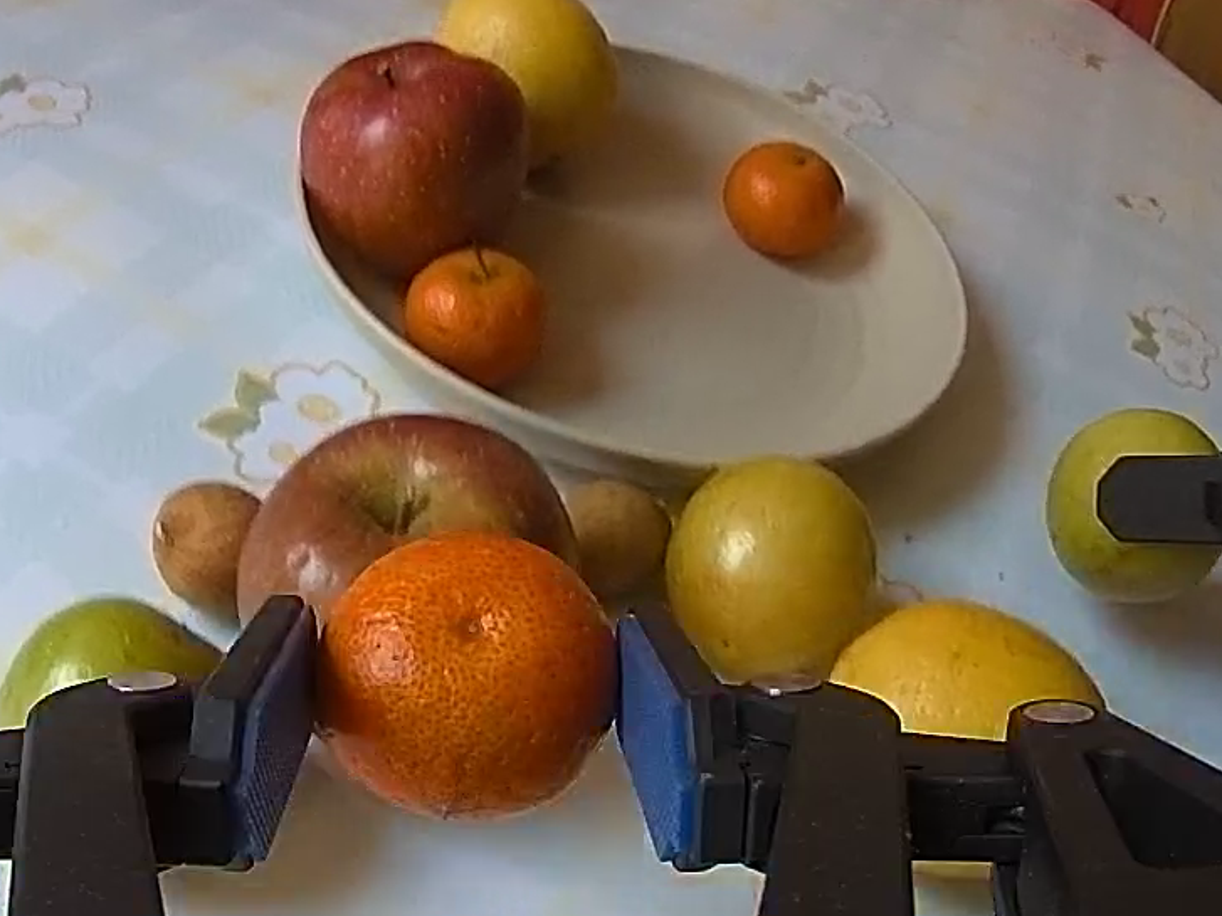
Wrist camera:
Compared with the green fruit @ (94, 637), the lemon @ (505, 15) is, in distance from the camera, farther.
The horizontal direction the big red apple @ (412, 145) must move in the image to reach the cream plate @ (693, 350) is right.
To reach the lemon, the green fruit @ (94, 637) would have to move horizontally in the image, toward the right.
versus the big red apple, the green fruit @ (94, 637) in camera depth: closer
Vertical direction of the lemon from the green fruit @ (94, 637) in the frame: up
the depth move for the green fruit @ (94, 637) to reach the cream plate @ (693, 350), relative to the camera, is farther
